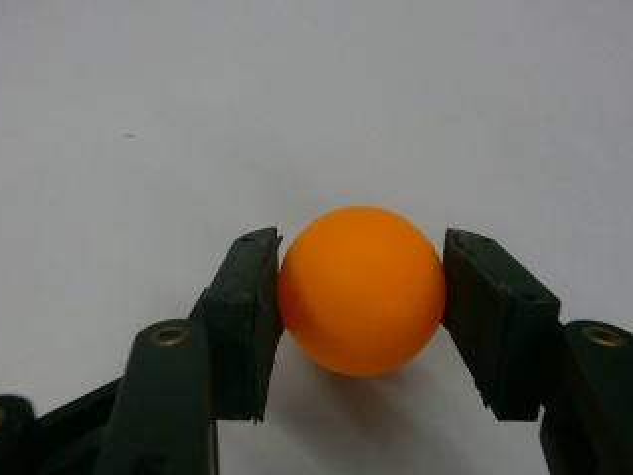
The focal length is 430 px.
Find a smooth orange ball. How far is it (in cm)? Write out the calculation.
Location: (362, 280)
Edge pixels: (361, 206), (361, 375)
Size in the image = 375 - 206 = 169 px
Actual size ≈ 3.4 cm
Depth = focal length * actual size / size in the image = 430 * 3.4 / 169 = 8.7 cm
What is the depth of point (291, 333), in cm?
8.9
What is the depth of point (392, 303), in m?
0.080
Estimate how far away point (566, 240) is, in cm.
15.8
